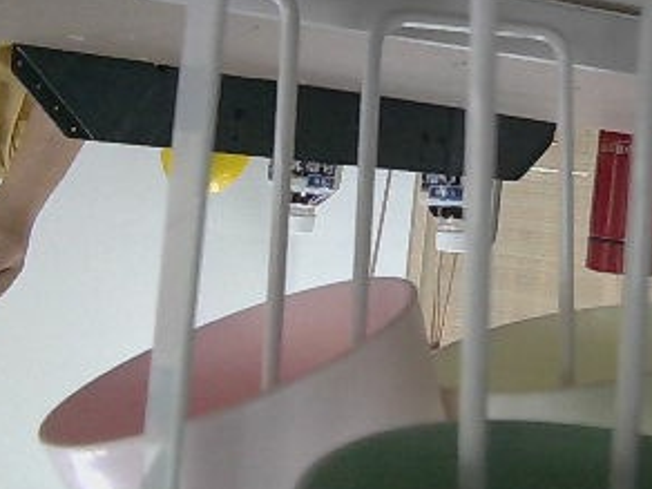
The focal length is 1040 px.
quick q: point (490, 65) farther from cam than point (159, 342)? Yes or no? No
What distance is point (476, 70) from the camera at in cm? 12.3 cm
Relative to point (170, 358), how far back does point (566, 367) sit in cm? 6.8 cm
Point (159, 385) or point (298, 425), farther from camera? Point (298, 425)
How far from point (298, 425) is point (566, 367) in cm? 6.9 cm
